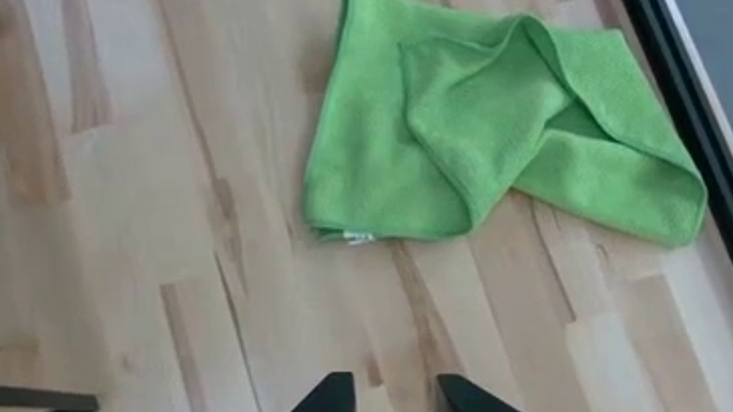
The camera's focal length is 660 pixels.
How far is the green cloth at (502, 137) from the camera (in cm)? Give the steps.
True size ~ 27.2 cm
Edges: (322, 108), (697, 169)
Apparent size = sqrt((697 - 322)**2 + (169 - 108)**2) = 380 px
Depth = focal length * true size / apparent size = 660 * 27.2 / 380 = 47.2 cm
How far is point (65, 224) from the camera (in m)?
0.465
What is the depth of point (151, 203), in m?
0.471
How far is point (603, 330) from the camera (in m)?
0.465
